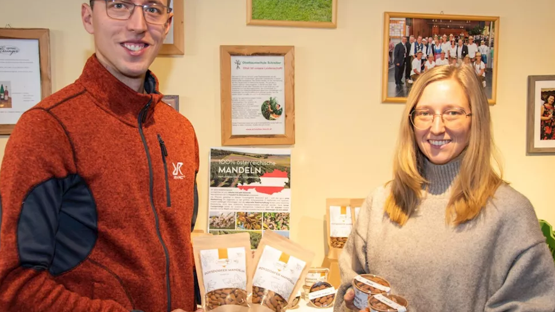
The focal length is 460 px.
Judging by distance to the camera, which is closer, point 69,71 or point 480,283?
point 480,283

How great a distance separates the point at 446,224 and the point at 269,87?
1126 mm

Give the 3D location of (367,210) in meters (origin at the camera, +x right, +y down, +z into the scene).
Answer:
(0.30, 0.18, 1.52)

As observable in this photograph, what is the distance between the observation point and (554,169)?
7.93ft

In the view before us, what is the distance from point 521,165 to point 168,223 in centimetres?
196

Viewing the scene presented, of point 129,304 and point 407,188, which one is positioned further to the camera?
point 407,188

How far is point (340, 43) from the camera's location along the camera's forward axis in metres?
2.22

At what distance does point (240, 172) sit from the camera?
221 centimetres

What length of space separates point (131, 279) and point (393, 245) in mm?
745

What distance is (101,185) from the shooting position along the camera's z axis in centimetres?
106

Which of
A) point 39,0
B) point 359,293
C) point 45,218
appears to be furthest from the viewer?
point 39,0

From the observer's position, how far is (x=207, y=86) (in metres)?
2.16

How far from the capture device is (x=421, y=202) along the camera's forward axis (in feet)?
4.64

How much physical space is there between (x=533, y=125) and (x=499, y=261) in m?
1.37

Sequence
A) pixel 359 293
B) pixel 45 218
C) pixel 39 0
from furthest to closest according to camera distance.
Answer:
pixel 39 0 > pixel 359 293 > pixel 45 218

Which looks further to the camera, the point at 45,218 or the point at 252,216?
the point at 252,216

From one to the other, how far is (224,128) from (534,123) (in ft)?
5.16

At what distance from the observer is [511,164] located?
239 cm

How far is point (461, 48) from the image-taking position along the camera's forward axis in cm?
227

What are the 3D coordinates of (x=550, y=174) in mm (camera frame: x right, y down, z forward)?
(1425, 97, 2415)

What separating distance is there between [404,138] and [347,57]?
0.87 metres

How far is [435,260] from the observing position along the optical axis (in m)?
1.30

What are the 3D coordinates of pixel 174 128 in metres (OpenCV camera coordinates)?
(-0.29, -0.08, 1.31)
